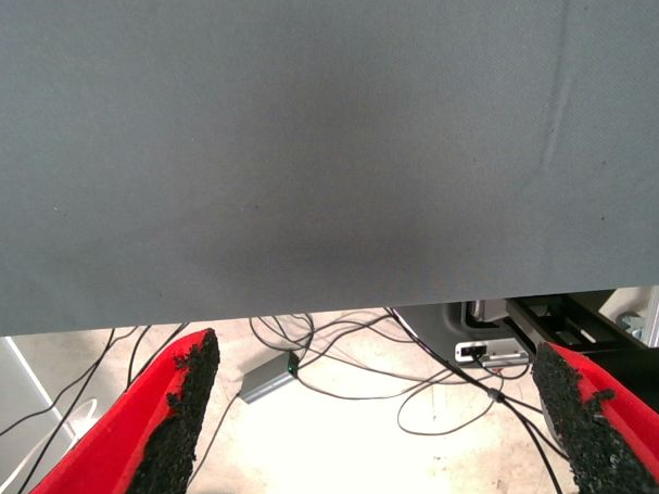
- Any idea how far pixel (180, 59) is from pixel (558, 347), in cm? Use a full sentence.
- The segment joining pixel (180, 59) and pixel (558, 347) has a length of 16.0 centimetres.
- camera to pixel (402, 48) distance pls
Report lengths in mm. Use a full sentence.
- The camera is separated from pixel (402, 48) by 160 millimetres.
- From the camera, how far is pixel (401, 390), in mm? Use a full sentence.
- In this image, the depth of pixel (401, 390) is roughly 1472 millimetres.
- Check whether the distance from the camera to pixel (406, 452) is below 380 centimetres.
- Yep.
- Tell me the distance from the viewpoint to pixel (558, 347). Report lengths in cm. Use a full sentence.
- In this image, the depth of pixel (558, 347) is roughly 8.7 centimetres.
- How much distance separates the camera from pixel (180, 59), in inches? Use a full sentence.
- Pixel (180, 59) lies at roughly 6.4 inches from the camera.
